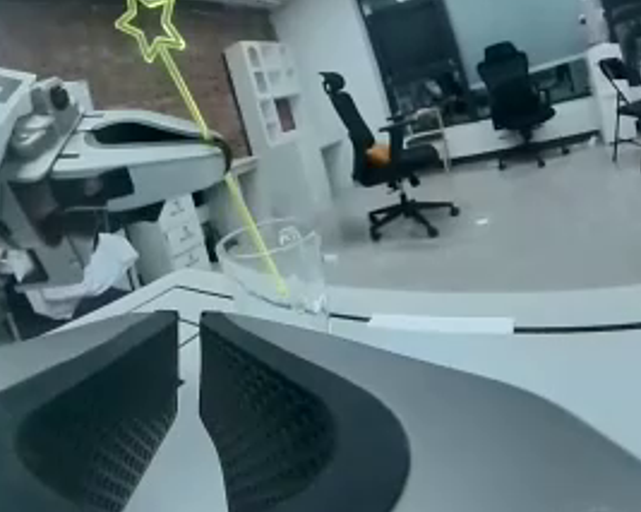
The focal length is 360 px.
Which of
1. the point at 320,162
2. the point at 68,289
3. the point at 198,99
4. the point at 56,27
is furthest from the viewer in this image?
the point at 320,162

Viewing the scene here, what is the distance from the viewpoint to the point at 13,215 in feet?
0.51

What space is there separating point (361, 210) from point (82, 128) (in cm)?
339.8

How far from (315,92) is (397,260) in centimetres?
301.2

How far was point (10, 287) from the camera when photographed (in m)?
1.15

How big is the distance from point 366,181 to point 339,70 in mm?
2372

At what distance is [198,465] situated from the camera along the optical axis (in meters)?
0.22

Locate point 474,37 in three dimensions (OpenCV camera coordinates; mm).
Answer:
(1925, -2302, 3793)

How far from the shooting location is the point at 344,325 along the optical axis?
33.8cm

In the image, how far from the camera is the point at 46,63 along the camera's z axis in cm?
186.4

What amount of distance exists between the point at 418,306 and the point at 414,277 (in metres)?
1.86

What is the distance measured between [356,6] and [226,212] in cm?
311.7

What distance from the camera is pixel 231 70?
11.461ft

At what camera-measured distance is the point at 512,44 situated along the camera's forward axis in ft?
10.83

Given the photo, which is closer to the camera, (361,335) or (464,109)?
(361,335)

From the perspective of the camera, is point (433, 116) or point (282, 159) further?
point (433, 116)

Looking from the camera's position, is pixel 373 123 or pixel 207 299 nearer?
pixel 207 299

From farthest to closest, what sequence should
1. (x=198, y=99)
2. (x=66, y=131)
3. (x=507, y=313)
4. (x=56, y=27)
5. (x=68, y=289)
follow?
(x=198, y=99)
(x=56, y=27)
(x=68, y=289)
(x=507, y=313)
(x=66, y=131)

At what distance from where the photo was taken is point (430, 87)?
4.21m

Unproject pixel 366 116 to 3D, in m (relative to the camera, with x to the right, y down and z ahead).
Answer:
(0.627, -1.656, 4.411)

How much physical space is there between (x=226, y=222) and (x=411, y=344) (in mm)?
2885

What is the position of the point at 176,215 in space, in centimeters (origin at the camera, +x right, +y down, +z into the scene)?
(-97.2, -24.8, 238.5)

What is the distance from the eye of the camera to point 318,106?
4.56m
